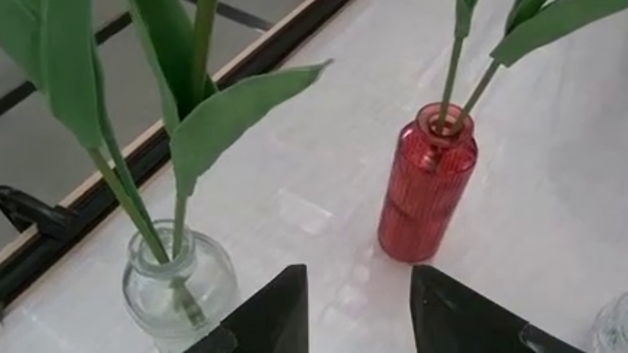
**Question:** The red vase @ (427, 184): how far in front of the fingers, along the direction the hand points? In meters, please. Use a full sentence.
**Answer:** The approach-axis offset between the TCP and the red vase @ (427, 184) is 0.189 m.

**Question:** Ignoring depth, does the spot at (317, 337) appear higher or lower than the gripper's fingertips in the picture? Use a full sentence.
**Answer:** In the picture, the spot at (317, 337) appears lower than the gripper's fingertips.

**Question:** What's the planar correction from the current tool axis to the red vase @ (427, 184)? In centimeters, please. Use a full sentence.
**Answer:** The sideways and vertical offset from the gripper's axis to the red vase @ (427, 184) is 5.9 cm to the right and 3.3 cm down.

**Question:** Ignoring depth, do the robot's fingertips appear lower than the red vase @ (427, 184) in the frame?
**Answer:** Yes.

